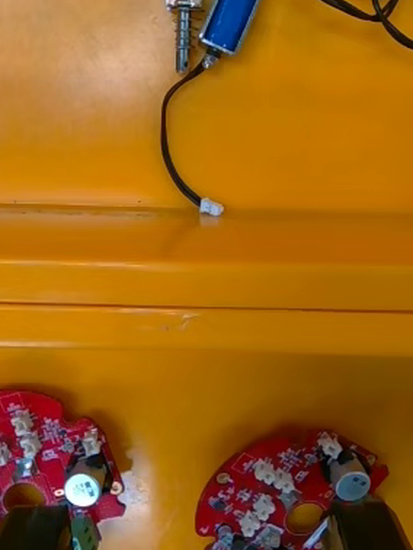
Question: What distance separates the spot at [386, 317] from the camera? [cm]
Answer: 18.7 cm

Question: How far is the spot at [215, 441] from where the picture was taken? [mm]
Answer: 272 mm

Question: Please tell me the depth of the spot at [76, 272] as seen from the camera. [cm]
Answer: 18.0 cm

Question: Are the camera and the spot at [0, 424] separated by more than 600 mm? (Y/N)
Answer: N

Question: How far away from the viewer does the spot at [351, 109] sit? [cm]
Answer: 23.0 cm

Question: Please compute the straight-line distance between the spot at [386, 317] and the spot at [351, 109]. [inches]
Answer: 3.6 in

